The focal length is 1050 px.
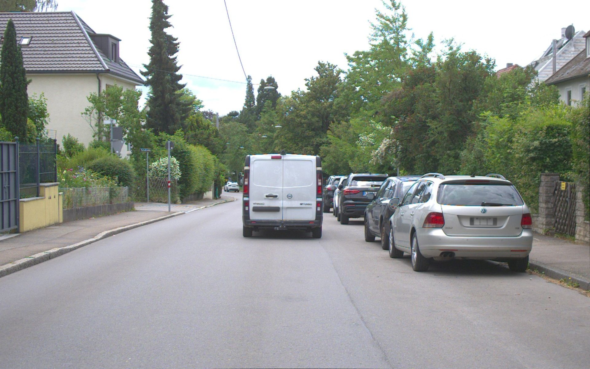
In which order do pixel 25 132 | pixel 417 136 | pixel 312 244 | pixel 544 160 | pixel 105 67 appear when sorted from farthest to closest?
pixel 105 67, pixel 417 136, pixel 25 132, pixel 544 160, pixel 312 244

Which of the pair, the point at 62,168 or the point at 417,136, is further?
the point at 417,136

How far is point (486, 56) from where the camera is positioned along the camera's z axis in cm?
3555

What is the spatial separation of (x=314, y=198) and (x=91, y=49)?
4109cm

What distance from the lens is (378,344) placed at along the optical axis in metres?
9.31

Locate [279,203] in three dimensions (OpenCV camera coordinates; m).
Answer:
(-0.31, 0.50, 23.29)

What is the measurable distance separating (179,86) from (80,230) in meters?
51.2

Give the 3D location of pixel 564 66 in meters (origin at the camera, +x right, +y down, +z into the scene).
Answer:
(15.65, -6.55, 60.71)

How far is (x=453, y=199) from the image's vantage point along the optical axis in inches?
604

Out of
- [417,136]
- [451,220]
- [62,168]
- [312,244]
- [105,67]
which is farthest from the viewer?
[105,67]

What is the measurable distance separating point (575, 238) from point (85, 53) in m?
43.9

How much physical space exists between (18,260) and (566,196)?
11.7 meters

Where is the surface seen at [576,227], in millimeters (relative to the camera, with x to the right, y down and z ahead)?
(5937, 976, 22103)

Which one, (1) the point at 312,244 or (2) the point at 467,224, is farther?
(1) the point at 312,244

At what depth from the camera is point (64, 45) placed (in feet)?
204

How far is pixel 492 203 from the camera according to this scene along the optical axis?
15170 millimetres

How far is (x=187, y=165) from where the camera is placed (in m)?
60.2

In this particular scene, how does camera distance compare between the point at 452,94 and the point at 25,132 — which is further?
the point at 452,94

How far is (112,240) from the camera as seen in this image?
23894 millimetres

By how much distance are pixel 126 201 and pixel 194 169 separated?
23.6m

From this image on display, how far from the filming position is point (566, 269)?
15.2 m

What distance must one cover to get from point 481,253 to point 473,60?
21396 millimetres

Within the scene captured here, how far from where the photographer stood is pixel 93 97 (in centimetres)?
6055
